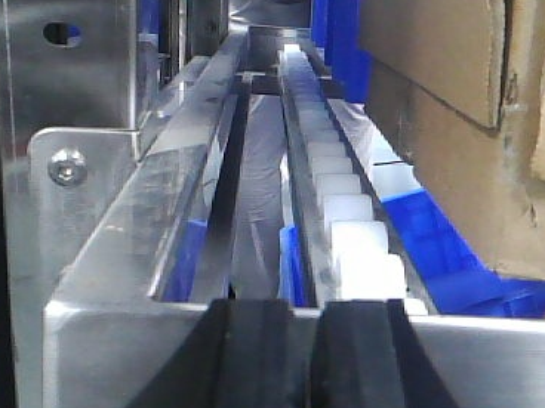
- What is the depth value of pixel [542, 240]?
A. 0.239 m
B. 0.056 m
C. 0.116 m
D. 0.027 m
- A. 0.239 m
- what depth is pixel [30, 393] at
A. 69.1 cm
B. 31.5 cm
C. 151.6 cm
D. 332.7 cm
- B. 31.5 cm
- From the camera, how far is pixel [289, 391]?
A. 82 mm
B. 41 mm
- A. 82 mm
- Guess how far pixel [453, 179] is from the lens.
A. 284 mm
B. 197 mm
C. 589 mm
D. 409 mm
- A. 284 mm
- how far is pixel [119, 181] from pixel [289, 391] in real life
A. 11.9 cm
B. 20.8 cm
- B. 20.8 cm
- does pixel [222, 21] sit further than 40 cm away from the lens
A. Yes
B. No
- A. Yes
